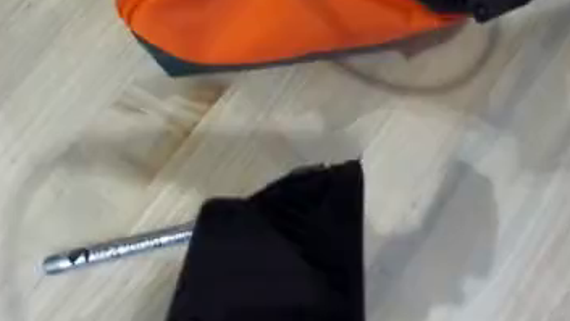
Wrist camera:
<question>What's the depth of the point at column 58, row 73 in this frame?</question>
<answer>Depth: 36.0 centimeters.</answer>
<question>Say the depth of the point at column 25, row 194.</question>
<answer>Close to 35.5 centimeters.</answer>
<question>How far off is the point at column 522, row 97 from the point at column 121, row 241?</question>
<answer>My estimate is 27.3 centimeters.</answer>
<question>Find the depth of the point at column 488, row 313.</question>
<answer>The point at column 488, row 313 sits about 37.8 centimeters away.</answer>
